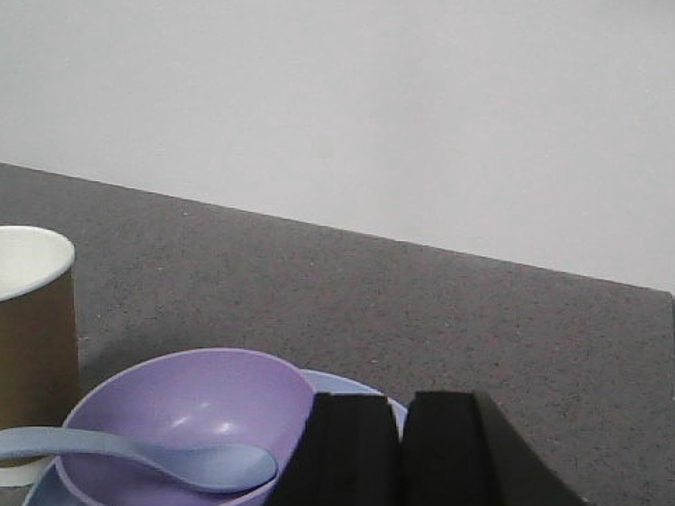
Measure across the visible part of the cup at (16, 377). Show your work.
Real size ≈ 15.0 cm
Endpoints: (16, 226), (16, 485)
Size in the image = 485 - 226 = 259 px
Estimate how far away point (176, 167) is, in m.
0.785
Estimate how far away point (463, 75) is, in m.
0.636
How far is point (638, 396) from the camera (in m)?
0.508
